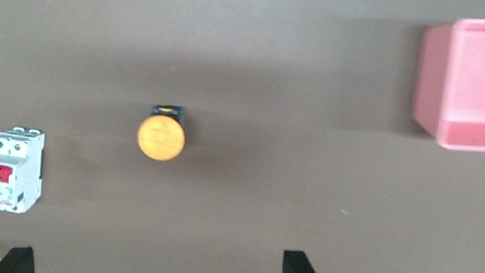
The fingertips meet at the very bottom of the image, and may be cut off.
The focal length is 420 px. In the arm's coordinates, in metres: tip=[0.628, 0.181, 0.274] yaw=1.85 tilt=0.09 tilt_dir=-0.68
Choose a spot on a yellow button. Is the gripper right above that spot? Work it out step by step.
Yellow button: at (160, 135)
Where the gripper would land: (198, 119)
Gap right in the picture ≈ -0.029 m
Gap up in the picture ≈ 0.001 m
Picture right, in the arm's axes = (cos(yaw), sin(yaw)) = (cos(1.85), sin(1.85)) = (-0.276, 0.961)
Picture up, in the arm's axes = (-sin(yaw), cos(yaw)) = (-0.961, -0.276)
Move = gap right × picture right + gap up × picture up = -0.029 × (-0.276, 0.961) + 0.001 × (-0.961, -0.276) = (0.007, -0.028) m
Goal = tip + move = (0.628, 0.181) + (0.007, -0.028) = (0.635, 0.153) m
Distance to move = √(0.007² + (-0.028)²) = 0.029 m
Lined up (within 0.02 m)? 0.029 ≥ 0.02, so no
